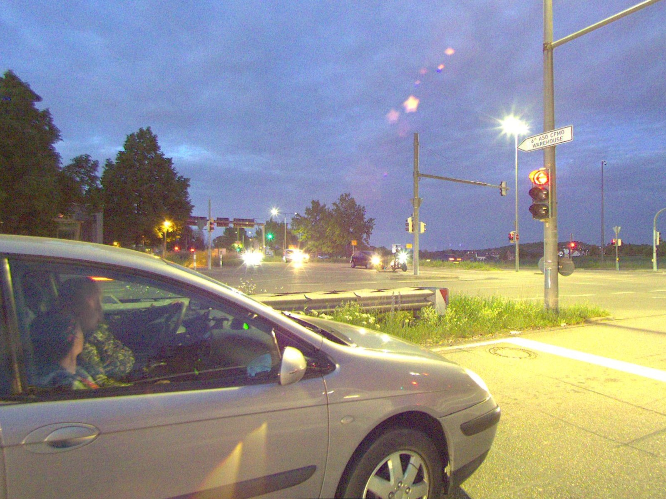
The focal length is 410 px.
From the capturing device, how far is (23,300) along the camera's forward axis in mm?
2161

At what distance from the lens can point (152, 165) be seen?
40.7 m

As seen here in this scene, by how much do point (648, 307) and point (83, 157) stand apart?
35173mm

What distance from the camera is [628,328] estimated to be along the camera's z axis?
26.3 feet

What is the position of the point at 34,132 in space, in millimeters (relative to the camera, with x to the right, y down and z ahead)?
(-18758, -7076, 26482)

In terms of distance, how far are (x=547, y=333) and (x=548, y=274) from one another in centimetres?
245

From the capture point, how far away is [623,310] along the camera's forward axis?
1069 cm

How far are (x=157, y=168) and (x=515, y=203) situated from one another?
32964 millimetres

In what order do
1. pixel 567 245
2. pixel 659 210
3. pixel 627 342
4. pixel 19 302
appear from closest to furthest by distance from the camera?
pixel 19 302
pixel 627 342
pixel 659 210
pixel 567 245

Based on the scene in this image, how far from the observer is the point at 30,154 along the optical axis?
26.5m

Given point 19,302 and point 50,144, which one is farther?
point 50,144

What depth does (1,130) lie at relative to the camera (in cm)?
2518

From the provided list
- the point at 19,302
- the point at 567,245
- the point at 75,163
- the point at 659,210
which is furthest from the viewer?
the point at 567,245

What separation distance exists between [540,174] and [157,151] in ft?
138

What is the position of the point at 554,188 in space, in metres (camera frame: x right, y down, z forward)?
(5.20, -1.36, 9.47)

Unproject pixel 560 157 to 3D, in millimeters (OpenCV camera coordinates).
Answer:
(5372, -2083, 9503)

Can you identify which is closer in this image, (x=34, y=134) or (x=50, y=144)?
(x=34, y=134)

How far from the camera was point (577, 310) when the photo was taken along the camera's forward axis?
9.55 meters

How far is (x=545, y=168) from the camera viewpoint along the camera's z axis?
9507 mm

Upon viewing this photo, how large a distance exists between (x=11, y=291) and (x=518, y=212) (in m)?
34.7

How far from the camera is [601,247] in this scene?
48.5 m

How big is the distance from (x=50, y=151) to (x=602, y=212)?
55.8 meters
